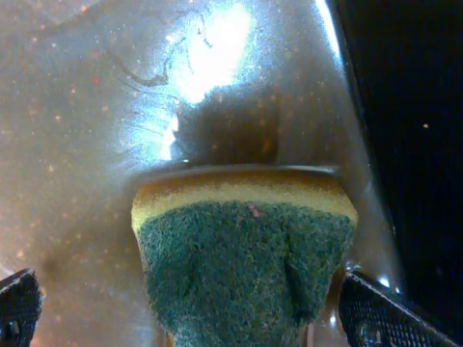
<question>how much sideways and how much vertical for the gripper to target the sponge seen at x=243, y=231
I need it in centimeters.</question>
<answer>1.3 cm to the right, 3.0 cm up</answer>
